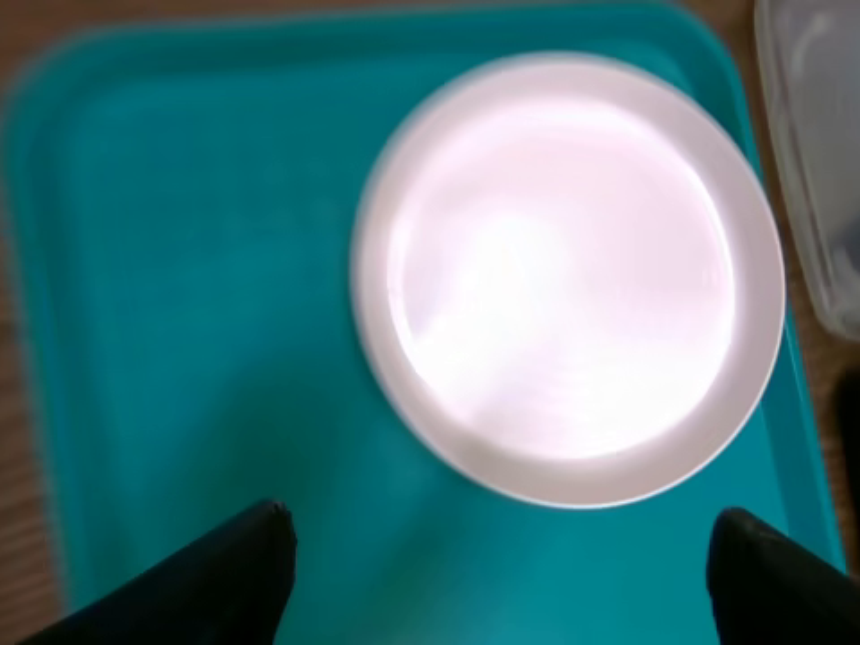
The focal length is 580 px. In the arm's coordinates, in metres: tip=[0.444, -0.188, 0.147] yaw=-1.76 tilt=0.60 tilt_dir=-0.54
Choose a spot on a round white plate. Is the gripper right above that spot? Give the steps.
Round white plate: at (567, 285)
Spot straight below the gripper: (423, 449)
Offset right in the image ≈ 0.062 m
Offset up in the image ≈ 0.068 m
Image right, in the arm's axes = (cos(yaw), sin(yaw)) = (cos(-1.76), sin(-1.76)) = (-0.188, -0.982)
Image up, in the arm's axes = (-sin(yaw), cos(yaw)) = (0.982, -0.188)
Move = offset right · image right + offset up · image up = 0.062 · (-0.188, -0.982) + 0.068 · (0.982, -0.188) = (0.055, -0.074) m
New position = tip + move = (0.444, -0.188) + (0.055, -0.074) = (0.499, -0.262) m
Length of the move = √(0.055² + (-0.074)²) = 0.092 m
Lined up (within 0.02 m)? 0.092 ≥ 0.02, so no
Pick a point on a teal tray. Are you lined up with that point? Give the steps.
Teal tray: at (192, 135)
Spot straight below the gripper: (423, 449)
Offset right in the image ≈ -0.093 m
Offset up in the image ≈ 0.123 m
Image right, in the arm's axes = (cos(yaw), sin(yaw)) = (cos(-1.76), sin(-1.76)) = (-0.188, -0.982)
Image up, in the arm's axes = (-sin(yaw), cos(yaw)) = (0.982, -0.188)
Move = offset right · image right + offset up · image up = -0.093 · (-0.188, -0.982) + 0.123 · (0.982, -0.188) = (0.138, 0.068) m
New position = tip + move = (0.444, -0.188) + (0.138, 0.068) = (0.582, -0.120) m
Length of the move = √(0.138² + 0.068²) = 0.154 m
Lined up (within 0.02 m)? 0.154 ≥ 0.02, so no
